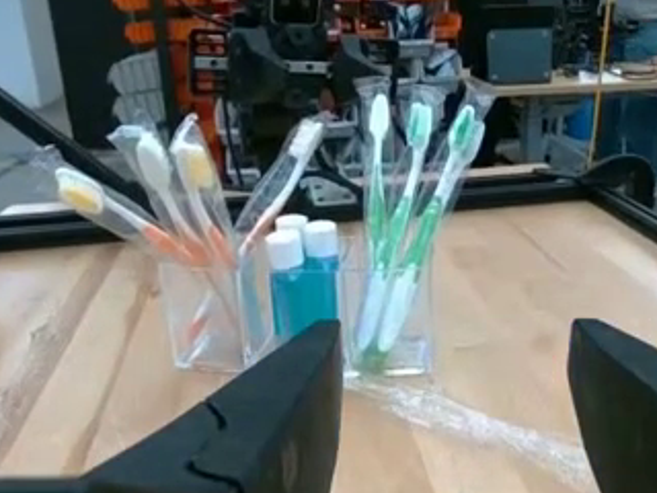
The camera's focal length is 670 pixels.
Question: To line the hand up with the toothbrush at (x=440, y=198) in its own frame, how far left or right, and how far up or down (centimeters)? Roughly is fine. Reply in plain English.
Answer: The gripper should go 2 cm right and 9 cm down.

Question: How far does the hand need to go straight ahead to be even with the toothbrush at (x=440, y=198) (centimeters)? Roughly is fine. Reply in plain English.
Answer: 36 cm ahead.

